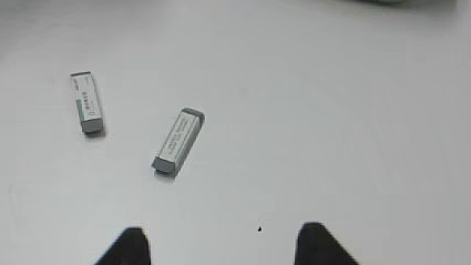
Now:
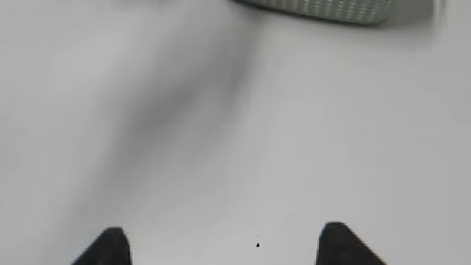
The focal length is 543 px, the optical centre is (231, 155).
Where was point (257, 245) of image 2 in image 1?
[259, 229]
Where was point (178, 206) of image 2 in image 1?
[179, 184]
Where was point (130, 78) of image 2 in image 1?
[137, 44]
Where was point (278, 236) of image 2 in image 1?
[280, 222]
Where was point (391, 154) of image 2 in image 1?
[402, 143]
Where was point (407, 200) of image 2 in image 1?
[415, 192]
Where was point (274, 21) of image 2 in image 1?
out of view
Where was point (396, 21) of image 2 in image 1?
[418, 2]
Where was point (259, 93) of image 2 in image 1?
[270, 70]
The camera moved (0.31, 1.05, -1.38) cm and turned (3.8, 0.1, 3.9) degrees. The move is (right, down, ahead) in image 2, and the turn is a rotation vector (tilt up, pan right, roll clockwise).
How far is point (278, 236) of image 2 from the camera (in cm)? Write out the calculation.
Same point in image 1: (280, 222)
Lens distortion: small
With the camera's turn undone = (280, 222) rotated by (-3.8, -0.1, -3.9) degrees = (285, 255)
Shift in y = 255 - 236 = 19 px
Pixels from centre = 255 - 155 = 100 px
Depth = (focal length · move down - pixels from centre · move ahead) / shift = (543 · 1.05 - 100 · (-1.38)) / 19 = (570.15 - (-138)) / 19 = 708.15 / 19 = 37.3 cm
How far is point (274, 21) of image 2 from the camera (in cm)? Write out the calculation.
Same point in image 1: out of view, so can't triangulate
Estimated depth ≈ 51.1 cm
